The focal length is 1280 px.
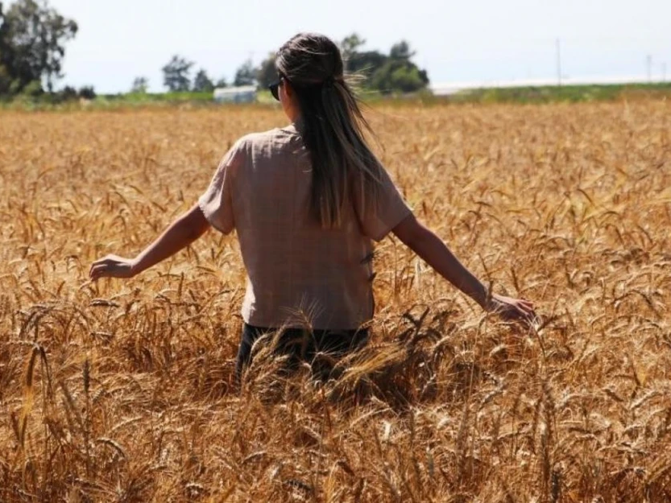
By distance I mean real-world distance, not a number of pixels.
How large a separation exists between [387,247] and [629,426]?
2.23 metres

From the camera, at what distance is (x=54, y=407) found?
10.1 feet

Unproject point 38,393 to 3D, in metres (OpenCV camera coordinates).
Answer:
(-0.78, 0.37, 3.34)

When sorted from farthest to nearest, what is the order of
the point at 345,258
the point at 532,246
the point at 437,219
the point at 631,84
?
1. the point at 631,84
2. the point at 437,219
3. the point at 532,246
4. the point at 345,258

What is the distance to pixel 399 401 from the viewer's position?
3622 millimetres

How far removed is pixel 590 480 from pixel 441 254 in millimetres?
999

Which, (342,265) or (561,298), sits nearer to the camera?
(342,265)

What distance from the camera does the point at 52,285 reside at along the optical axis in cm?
453

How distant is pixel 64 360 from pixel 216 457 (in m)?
0.95

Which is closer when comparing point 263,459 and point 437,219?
point 263,459

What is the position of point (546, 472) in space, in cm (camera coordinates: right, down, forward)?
(45, 47, 273)

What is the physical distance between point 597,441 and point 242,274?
2.18 m

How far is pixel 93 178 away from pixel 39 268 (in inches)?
255

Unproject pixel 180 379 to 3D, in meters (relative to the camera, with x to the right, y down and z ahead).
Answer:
(-0.45, 0.37, 3.71)

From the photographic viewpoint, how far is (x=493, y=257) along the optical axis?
5055 mm

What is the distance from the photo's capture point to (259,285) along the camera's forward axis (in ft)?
12.1

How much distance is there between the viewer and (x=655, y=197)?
6.86m

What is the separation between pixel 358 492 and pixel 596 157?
355 inches

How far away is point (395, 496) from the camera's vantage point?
2.63 m

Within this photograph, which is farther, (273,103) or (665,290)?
(273,103)

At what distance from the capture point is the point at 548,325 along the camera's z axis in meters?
3.89

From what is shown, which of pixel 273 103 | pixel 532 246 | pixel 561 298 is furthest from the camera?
pixel 273 103

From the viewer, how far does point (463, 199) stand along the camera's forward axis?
22.0 ft
